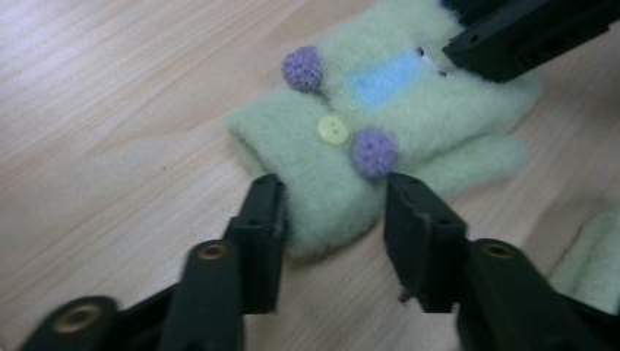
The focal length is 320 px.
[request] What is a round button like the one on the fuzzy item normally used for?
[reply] Fastening or decorating clothing
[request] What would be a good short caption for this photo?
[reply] Black gripper jaws reach for a fuzzy pale green item with purple pom-poms on a light wooden surface.
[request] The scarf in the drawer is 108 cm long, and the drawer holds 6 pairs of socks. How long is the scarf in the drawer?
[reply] 108 cm
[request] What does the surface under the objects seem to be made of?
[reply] It seems to be made of wood or a wood-look material.
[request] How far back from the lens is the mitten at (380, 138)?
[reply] 10.3 centimetres
